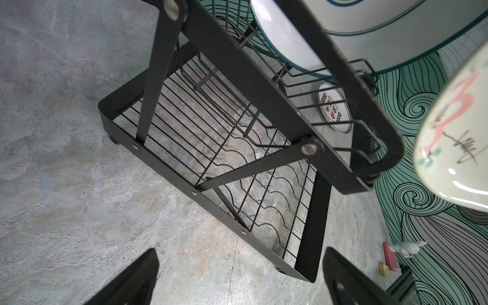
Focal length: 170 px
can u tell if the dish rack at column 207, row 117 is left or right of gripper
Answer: Left.
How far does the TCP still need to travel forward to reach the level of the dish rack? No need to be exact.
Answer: Roughly 29 centimeters.
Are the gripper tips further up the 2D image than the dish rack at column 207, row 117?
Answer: No.
